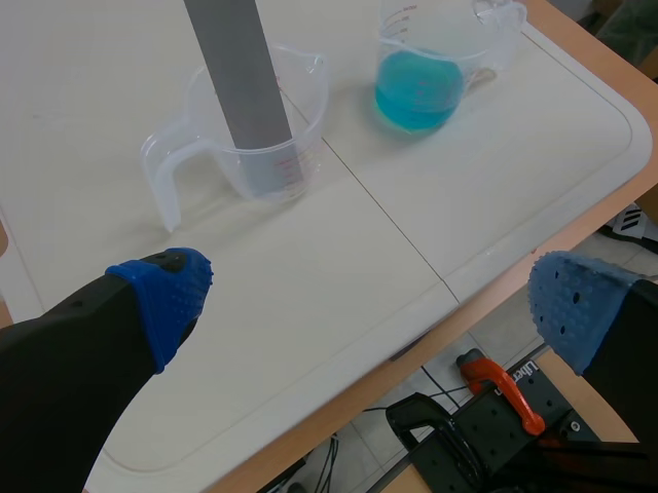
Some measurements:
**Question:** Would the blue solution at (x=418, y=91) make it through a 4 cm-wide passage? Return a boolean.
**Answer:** False

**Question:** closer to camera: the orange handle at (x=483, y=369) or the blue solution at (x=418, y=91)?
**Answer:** blue solution

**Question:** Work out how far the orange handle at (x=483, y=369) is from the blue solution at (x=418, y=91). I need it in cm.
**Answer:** 33

